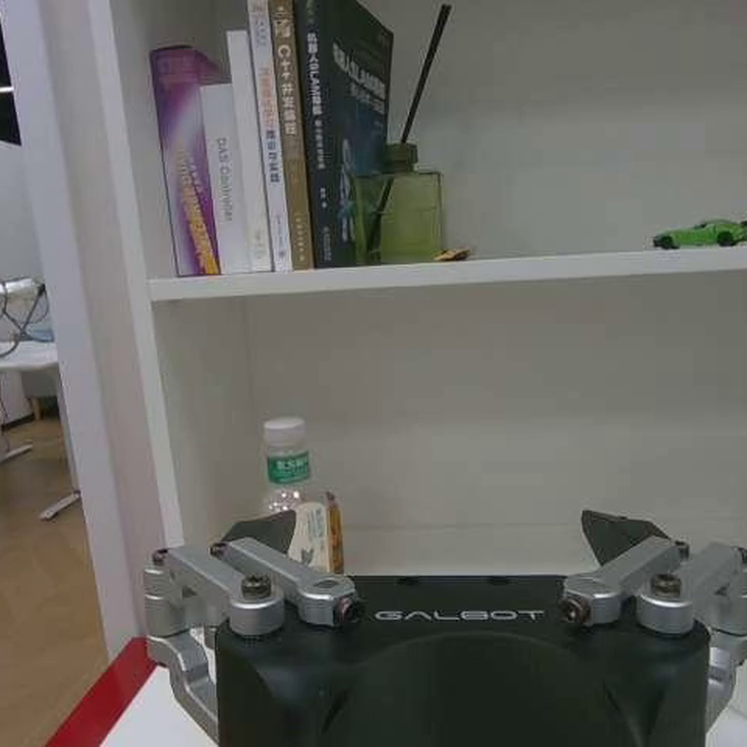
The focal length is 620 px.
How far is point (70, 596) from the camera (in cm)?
216.2
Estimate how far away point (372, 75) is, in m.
0.652
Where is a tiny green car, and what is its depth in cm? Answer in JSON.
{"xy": [719, 232], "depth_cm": 53.4}
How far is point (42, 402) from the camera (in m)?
4.955
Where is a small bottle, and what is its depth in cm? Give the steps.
Position in the image: (287, 455)
Opposite edges: (266, 466), (308, 466)
Size in the image = 308 − 266 = 42 px
True size ≈ 3.9 cm
Distance from the camera = focal length × true size / size in the image = 620 × 3.9 / 42 = 57.6 cm
